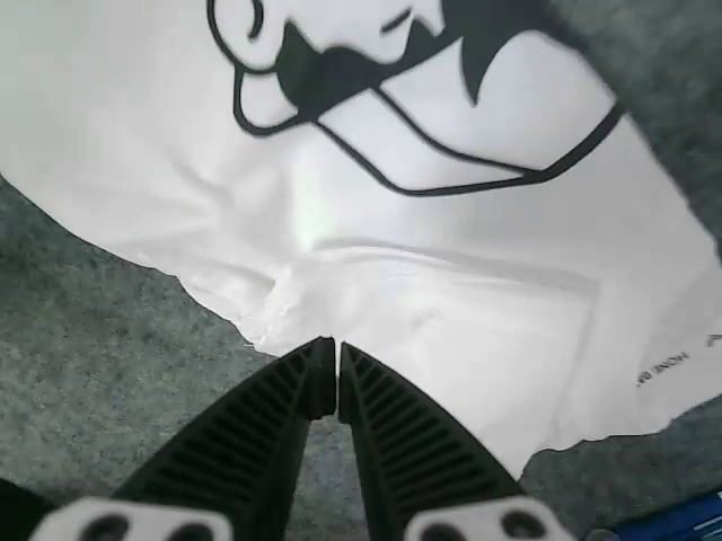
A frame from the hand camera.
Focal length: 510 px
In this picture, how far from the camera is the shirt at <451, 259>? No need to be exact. 7 inches from the camera.
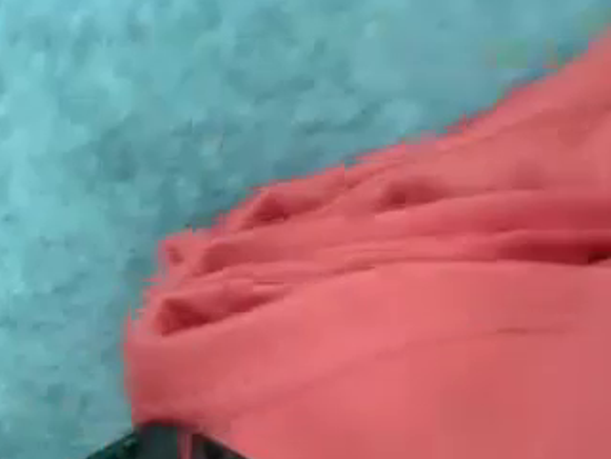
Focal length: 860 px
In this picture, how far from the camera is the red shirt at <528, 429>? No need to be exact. 6 inches from the camera.
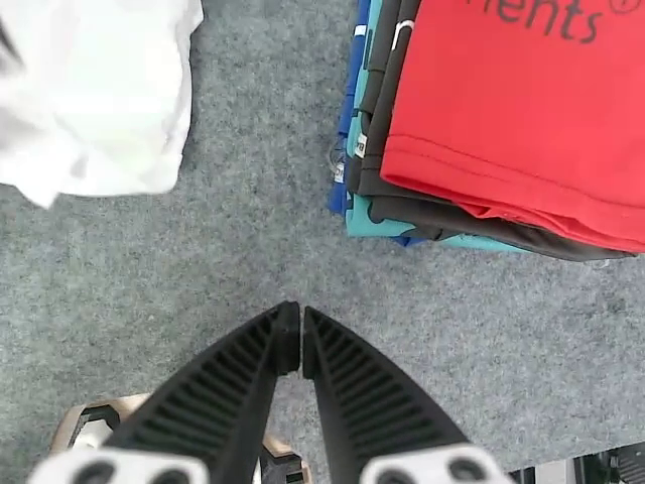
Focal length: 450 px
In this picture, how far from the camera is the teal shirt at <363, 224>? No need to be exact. 9 inches from the camera.
